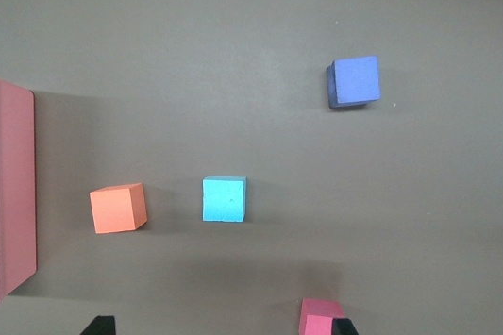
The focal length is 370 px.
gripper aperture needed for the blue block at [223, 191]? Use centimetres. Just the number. 6.0
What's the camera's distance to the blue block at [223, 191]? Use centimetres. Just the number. 52.0
